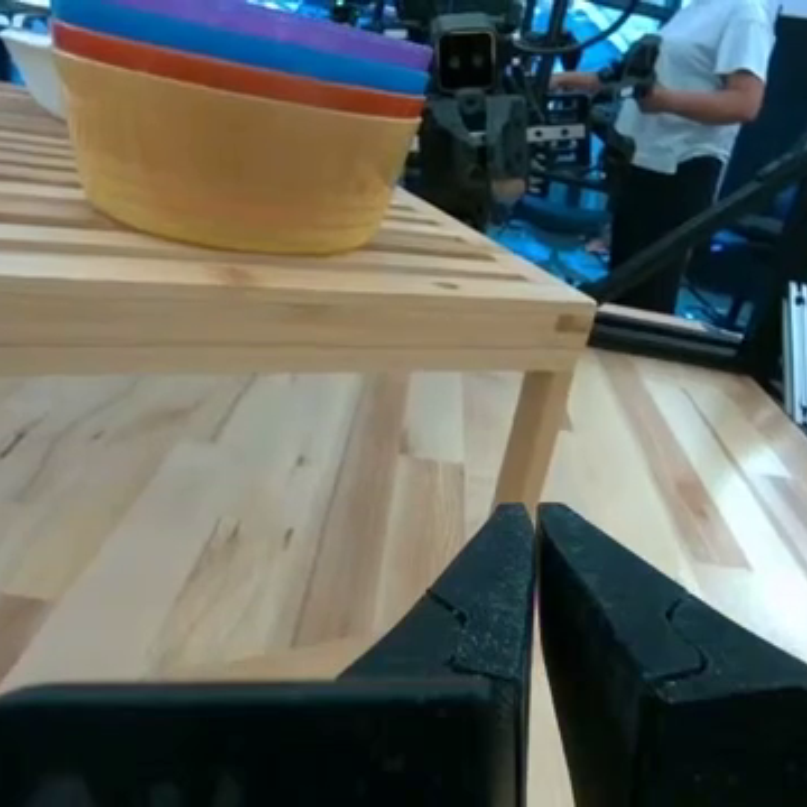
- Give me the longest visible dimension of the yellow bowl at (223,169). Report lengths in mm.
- 96 millimeters
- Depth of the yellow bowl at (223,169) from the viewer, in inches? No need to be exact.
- 8 inches
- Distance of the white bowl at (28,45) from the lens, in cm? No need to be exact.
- 33 centimeters
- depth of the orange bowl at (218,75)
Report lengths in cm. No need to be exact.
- 19 centimeters
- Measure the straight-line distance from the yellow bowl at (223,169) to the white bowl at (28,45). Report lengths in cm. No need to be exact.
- 20 centimeters
